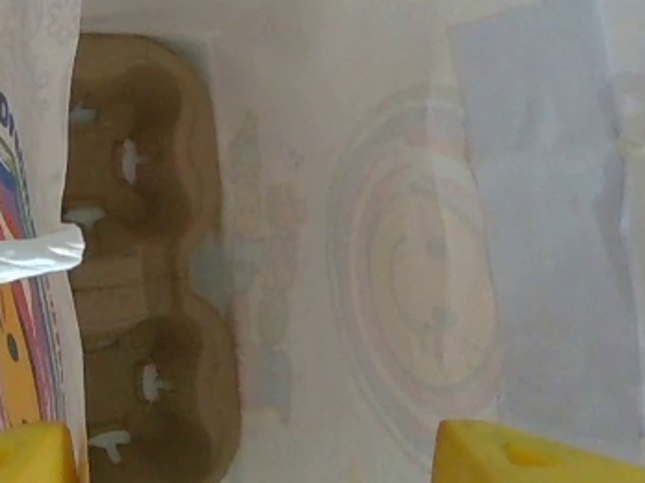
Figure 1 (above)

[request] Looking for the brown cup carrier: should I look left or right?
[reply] Left.
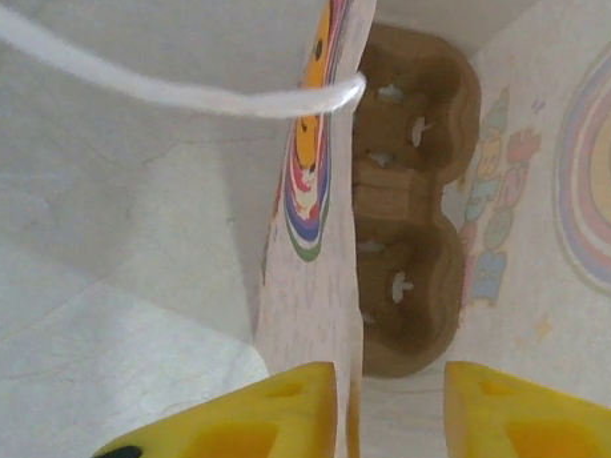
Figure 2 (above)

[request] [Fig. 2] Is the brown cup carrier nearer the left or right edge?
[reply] Right.
